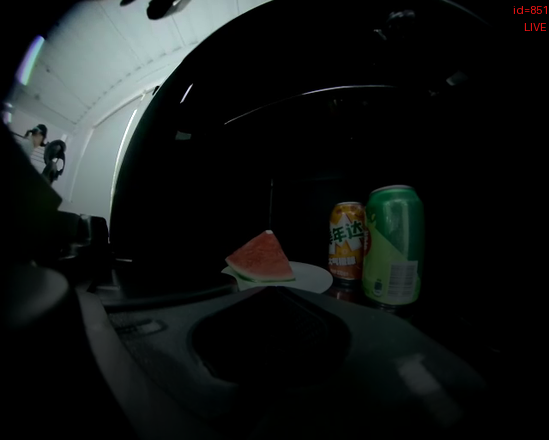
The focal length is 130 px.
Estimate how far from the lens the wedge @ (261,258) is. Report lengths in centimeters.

About 16 cm.

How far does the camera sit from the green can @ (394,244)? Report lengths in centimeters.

9 cm or so.

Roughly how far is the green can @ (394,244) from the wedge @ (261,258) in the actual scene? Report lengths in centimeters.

Estimated: 14 cm.

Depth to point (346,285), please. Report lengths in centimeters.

I'd say 15 cm.

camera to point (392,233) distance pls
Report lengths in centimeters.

That's 9 cm.

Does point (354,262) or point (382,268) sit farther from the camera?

It's point (354,262).

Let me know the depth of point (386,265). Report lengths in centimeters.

It's 9 cm away.

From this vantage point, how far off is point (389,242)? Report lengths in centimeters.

9 cm from the camera.

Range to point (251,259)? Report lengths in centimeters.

16 cm.

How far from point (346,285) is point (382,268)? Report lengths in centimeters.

7 cm or so.

